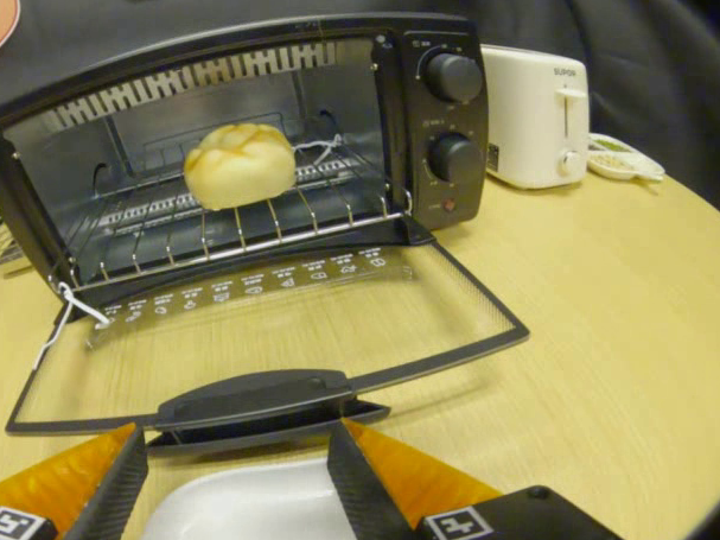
Measured from the camera, the point at x=480, y=448 is 16 cm away.
Depth-wise, the point at x=524, y=154 exceeds the point at x=431, y=283 by 7 cm.
Of the point at x=434, y=274 and the point at x=472, y=223, the more distant from the viewpoint is the point at x=472, y=223.
The distance from the point at x=523, y=226 to the point at x=480, y=448 is 23 cm.
The Euclidean distance from the point at x=431, y=283 to the point at x=434, y=274 measures 1 cm.
As far as I can tell, the point at x=523, y=226 is 33 cm from the camera.
In this image, the depth of the point at x=447, y=211 is roughly 29 cm.
